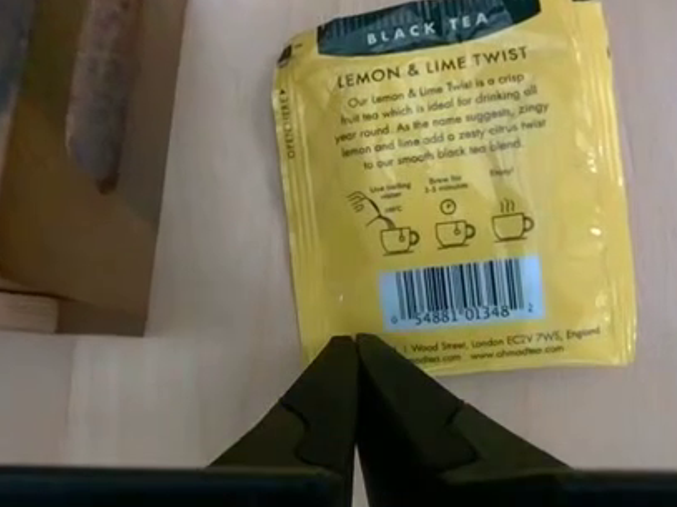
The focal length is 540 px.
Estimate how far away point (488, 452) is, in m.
0.062
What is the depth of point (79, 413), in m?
0.100
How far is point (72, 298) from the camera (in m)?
0.070
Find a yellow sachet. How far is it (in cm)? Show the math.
Position in the image: (444, 108)
Opposite edges: (432, 0), (475, 371)
Size in the image = √((475 - 432)² + (371 - 0)²) = 373 px
Actual size ≈ 7.3 cm
Distance from the camera = focal length × actual size / size in the image = 540 × 7.3 / 373 = 10.6 cm
